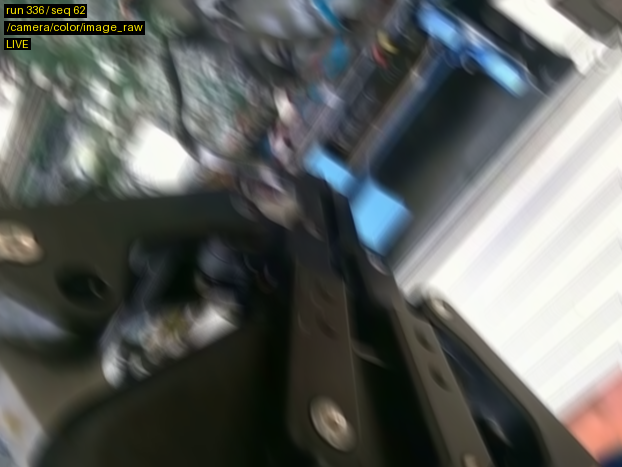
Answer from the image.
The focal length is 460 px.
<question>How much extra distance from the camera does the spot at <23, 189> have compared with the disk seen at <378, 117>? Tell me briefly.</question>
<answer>15.8 cm more distance.</answer>
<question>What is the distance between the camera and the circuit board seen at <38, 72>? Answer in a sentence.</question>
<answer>It's about 31.9 cm away.</answer>
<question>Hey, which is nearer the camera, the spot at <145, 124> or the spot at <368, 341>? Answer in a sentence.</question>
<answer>I'd say the spot at <368, 341>.</answer>
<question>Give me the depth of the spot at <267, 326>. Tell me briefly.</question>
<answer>Roughly 8.9 cm from the viewpoint.</answer>
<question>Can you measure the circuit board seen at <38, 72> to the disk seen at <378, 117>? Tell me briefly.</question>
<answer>Somewhere around 26.3 cm.</answer>
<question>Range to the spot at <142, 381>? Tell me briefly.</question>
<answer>Close to 6.7 cm.</answer>
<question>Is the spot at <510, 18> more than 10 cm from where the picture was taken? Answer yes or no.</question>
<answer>yes</answer>
